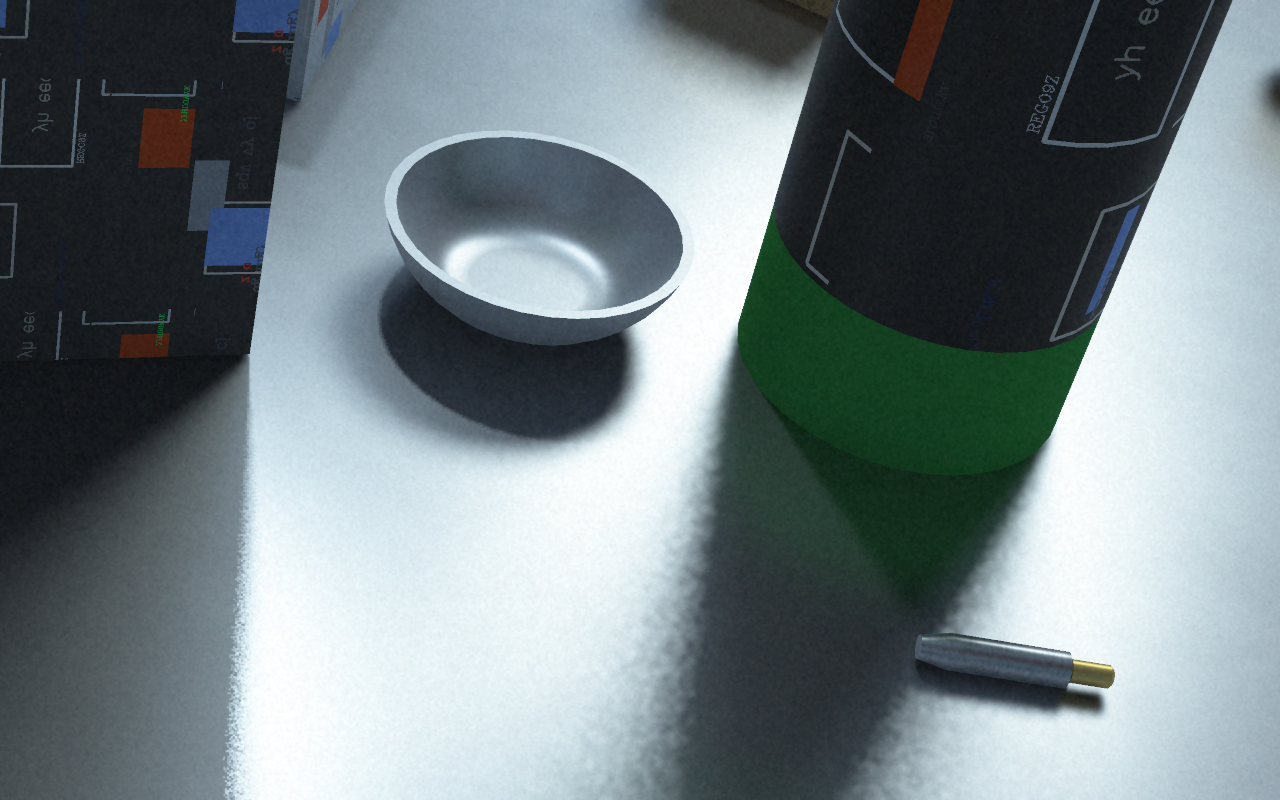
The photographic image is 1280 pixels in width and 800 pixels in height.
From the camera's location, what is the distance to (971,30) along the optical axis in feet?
1.748

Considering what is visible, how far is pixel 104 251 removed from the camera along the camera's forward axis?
0.553 meters

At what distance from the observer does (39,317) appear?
0.560 metres

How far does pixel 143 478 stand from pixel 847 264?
173 mm

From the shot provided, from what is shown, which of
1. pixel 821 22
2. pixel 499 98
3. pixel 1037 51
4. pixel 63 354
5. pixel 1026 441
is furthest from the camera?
pixel 821 22

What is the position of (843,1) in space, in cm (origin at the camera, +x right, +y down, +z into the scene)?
(4.8, -9.3, 56.7)

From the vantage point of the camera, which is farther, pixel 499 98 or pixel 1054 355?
pixel 499 98

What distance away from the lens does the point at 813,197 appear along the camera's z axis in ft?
1.918

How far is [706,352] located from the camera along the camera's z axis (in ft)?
2.056

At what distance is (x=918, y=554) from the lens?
582mm

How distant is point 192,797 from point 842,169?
21.3cm

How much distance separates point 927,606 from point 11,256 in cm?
22.6

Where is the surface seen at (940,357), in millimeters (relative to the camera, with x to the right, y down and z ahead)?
(73, -10, 584)

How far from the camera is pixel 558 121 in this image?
697mm

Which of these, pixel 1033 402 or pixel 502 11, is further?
pixel 502 11

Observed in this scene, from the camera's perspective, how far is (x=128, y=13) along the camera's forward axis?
51.4 cm

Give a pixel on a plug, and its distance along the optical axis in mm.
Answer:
[1010,661], 549 mm

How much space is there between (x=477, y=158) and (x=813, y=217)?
10.2 centimetres
